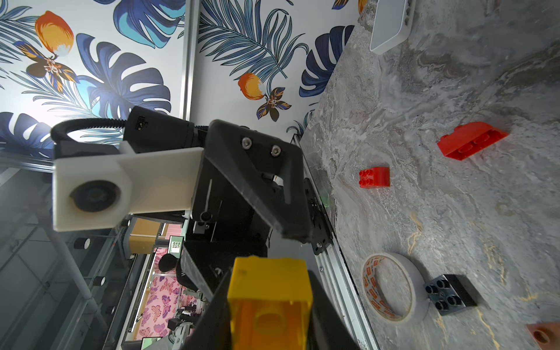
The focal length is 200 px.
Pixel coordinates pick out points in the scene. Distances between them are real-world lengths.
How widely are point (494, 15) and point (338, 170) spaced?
0.31 meters

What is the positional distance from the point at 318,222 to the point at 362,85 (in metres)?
0.31

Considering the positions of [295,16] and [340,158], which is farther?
[295,16]

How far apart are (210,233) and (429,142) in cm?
31.6

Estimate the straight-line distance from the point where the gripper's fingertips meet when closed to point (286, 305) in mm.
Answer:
28

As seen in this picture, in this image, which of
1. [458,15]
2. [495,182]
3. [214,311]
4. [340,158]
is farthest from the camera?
[340,158]

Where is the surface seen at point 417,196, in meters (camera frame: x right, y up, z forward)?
(0.214, -0.034, 0.287)

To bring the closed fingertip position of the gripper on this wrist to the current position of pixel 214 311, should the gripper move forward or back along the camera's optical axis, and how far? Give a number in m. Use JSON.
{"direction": "back", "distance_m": 0.026}

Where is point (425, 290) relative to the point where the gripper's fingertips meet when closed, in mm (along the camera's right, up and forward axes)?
(188, -86, 144)

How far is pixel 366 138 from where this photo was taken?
39.9 centimetres

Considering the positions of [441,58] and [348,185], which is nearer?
[441,58]

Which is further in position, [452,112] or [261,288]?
[452,112]

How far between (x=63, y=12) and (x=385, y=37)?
71.4 centimetres

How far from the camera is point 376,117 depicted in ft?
1.25

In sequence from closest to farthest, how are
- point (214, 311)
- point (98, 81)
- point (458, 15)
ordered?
point (214, 311), point (458, 15), point (98, 81)

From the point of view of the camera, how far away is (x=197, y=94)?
62.5 centimetres

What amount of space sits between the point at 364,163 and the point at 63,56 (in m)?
0.79

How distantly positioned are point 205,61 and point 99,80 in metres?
0.31

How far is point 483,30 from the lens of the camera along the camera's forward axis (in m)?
0.24

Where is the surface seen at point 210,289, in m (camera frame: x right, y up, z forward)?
(-0.039, -0.070, 0.125)

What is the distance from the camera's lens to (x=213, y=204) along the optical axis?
15.5cm

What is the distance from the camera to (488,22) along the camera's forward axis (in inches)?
9.37

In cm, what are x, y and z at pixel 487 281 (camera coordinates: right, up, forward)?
(22.9, -10.9, 20.7)

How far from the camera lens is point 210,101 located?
0.64 meters

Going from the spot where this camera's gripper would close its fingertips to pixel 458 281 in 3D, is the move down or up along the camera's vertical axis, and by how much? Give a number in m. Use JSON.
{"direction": "down", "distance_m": 0.069}

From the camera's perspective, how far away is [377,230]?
0.34 meters

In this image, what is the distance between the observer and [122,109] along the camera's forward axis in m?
0.62
